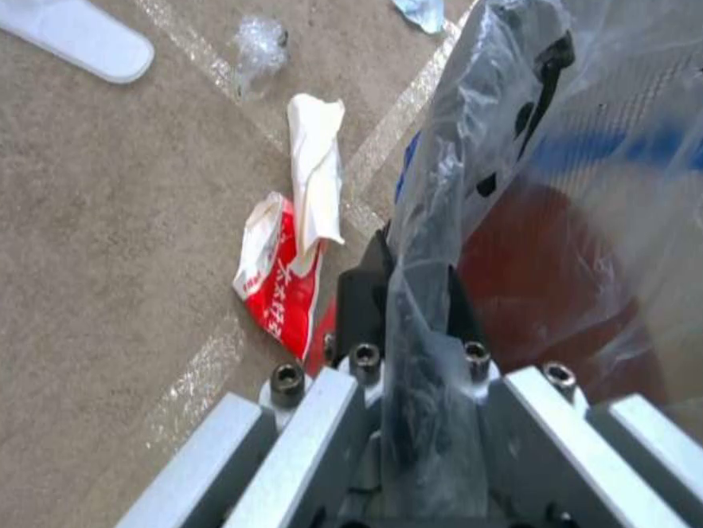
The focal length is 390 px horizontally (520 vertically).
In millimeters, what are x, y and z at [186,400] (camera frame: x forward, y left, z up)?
(407, 172, -107)

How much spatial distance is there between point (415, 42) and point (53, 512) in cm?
82.2

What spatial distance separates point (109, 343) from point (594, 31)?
0.446 m

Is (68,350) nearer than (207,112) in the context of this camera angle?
Yes

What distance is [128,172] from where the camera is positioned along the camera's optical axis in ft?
1.580

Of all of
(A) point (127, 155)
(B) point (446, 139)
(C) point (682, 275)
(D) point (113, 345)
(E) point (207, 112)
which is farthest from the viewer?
(E) point (207, 112)

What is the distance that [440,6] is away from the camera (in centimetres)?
88.8

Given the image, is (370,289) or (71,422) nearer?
(370,289)

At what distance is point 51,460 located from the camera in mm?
349

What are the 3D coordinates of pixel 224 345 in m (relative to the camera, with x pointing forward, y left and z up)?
(0.442, 0.144, -0.069)

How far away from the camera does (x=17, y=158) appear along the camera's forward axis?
441 millimetres

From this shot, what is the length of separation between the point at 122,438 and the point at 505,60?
0.410 m

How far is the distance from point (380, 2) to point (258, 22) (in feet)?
1.209

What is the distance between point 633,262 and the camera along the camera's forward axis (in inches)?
7.14

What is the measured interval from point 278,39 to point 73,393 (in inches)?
17.67

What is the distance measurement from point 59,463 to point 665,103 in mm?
472

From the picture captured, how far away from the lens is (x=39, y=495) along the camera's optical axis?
0.338 metres

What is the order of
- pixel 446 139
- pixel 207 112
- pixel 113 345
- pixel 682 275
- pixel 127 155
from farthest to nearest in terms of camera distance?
pixel 207 112
pixel 127 155
pixel 113 345
pixel 682 275
pixel 446 139

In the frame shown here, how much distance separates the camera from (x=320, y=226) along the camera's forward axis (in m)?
0.433

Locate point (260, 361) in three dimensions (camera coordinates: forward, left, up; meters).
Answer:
(0.451, 0.104, -0.084)

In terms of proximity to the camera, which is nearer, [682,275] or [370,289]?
[370,289]

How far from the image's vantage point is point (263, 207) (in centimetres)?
48.2

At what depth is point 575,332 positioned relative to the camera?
197 millimetres
